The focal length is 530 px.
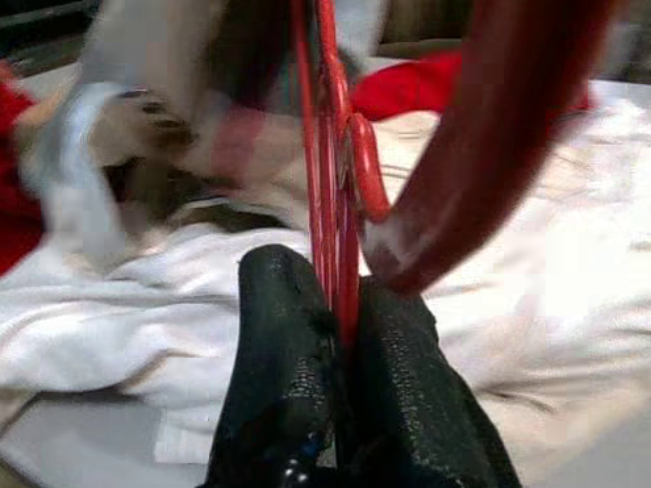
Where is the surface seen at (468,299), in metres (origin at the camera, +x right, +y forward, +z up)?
(0.053, 0.199, -0.021)

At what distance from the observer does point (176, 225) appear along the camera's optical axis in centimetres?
23.6

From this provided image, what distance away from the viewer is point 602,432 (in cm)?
21.2

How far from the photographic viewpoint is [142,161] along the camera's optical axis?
0.237 metres

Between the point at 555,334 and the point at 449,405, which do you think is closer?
the point at 449,405

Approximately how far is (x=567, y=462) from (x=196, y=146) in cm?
19.8

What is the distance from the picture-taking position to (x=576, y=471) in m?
0.210

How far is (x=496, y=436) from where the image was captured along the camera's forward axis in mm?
64

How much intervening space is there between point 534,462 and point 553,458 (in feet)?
0.033

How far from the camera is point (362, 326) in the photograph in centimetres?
7.6

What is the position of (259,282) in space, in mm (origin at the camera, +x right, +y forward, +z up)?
(-9, 74, -5)

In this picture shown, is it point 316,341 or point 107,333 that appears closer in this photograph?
point 316,341

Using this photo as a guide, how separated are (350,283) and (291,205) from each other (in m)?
0.168

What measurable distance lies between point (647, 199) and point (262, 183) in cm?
22.1

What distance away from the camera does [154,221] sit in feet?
0.772

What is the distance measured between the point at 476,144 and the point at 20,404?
0.266 meters

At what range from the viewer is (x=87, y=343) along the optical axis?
0.217m

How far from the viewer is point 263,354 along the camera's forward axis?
0.063 meters

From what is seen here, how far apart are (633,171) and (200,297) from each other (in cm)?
29.2

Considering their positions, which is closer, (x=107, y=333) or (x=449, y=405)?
(x=449, y=405)

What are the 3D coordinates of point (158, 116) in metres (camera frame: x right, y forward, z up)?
(-0.070, 0.217, 0.053)
